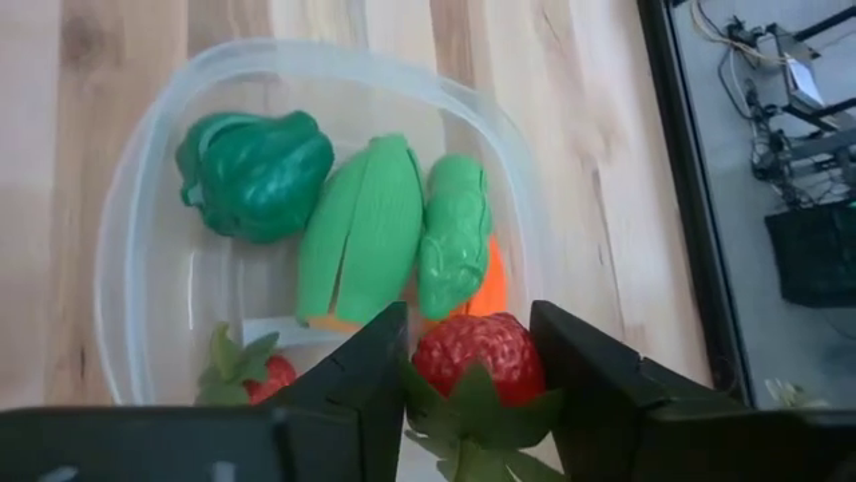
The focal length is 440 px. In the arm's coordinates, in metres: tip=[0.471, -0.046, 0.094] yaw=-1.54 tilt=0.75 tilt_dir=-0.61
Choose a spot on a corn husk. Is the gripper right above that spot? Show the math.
Corn husk: pixel (361, 229)
Spot straight below the gripper: (472, 317)
Error right in the picture ≈ -0.009 m
Error up in the picture ≈ 0.033 m
Picture right, in the arm's axes = (cos(yaw), sin(yaw)) = (cos(-1.54), sin(-1.54)) = (0.031, -1.000)
Picture up, in the arm's axes = (-sin(yaw), cos(yaw)) = (1.000, 0.031)
Move = error right × picture right + error up × picture up = -0.009 × (0.031, -1.000) + 0.033 × (1.000, 0.031) = (0.033, 0.010) m
Target = tip + move = (0.471, -0.046) + (0.033, 0.010) = (0.504, -0.036) m
Length of the move = √(0.033² + 0.010²) = 0.034 m
Lined up (within 0.02 m)? 0.034 ≥ 0.02, so no
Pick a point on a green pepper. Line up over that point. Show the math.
Green pepper: pixel (254, 170)
Spot straight below the gripper: (472, 317)
Error right in the picture ≈ -0.046 m
Error up in the picture ≈ 0.050 m
Picture right, in the arm's axes = (cos(yaw), sin(yaw)) = (cos(-1.54), sin(-1.54)) = (0.031, -1.000)
Picture up, in the arm's axes = (-sin(yaw), cos(yaw)) = (1.000, 0.031)
Move = error right × picture right + error up × picture up = -0.046 × (0.031, -1.000) + 0.050 × (1.000, 0.031) = (0.049, 0.048) m
Target = tip + move = (0.471, -0.046) + (0.049, 0.048) = (0.520, 0.002) m
Length of the move = √(0.049² + 0.048²) = 0.069 m
Lined up before the move (within 0.02 m)? 0.069 ≥ 0.02, so no
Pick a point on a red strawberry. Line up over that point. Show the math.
Red strawberry: pixel (478, 355)
Spot straight below the gripper: (472, 317)
Error right in the picture ≈ -0.011 m
Error up in the picture ≈ -0.009 m
Picture right, in the arm's axes = (cos(yaw), sin(yaw)) = (cos(-1.54), sin(-1.54)) = (0.031, -1.000)
Picture up, in the arm's axes = (-sin(yaw), cos(yaw)) = (1.000, 0.031)
Move = error right × picture right + error up × picture up = -0.011 × (0.031, -1.000) + (-0.009) × (1.000, 0.031) = (-0.009, 0.011) m
Target = tip + move = (0.471, -0.046) + (-0.009, 0.011) = (0.462, -0.035) m
Length of the move = √((-0.009)² + 0.011²) = 0.014 m
Lined up before the move (within 0.02 m)? 0.014 < 0.02, so yes
